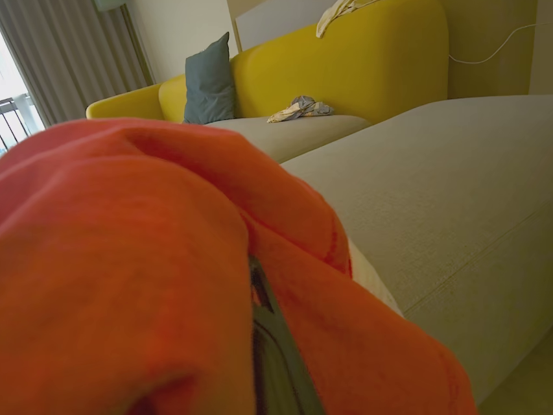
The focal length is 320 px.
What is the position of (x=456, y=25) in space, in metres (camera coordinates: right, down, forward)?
(0.553, -0.565, 1.074)

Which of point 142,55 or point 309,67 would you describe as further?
point 142,55

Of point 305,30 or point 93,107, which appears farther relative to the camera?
point 93,107

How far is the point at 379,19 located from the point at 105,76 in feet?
9.933

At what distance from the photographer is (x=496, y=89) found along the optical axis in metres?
1.061

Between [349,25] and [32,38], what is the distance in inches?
122.98

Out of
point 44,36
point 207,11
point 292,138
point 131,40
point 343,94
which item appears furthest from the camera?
point 131,40

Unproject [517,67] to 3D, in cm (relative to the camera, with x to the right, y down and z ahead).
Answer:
(72.1, -42.2, 106.2)

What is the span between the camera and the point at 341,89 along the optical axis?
1180mm

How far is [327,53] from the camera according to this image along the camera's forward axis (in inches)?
46.63

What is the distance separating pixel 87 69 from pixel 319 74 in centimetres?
285.0

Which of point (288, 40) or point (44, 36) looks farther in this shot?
point (44, 36)

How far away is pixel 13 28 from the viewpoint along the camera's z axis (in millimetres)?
2579

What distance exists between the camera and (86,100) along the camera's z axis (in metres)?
3.025

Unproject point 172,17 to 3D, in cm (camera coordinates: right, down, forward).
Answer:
(-87.3, -160.5, 259.7)

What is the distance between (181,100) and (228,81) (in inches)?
28.47

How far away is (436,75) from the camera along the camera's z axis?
43.08 inches

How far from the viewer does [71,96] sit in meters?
2.943

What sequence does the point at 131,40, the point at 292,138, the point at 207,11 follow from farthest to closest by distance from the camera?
the point at 131,40 → the point at 207,11 → the point at 292,138

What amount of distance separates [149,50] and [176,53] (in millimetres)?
631

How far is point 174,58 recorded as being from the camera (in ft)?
9.272

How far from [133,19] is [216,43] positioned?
2199 millimetres

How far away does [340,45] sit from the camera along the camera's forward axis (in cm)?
113.4
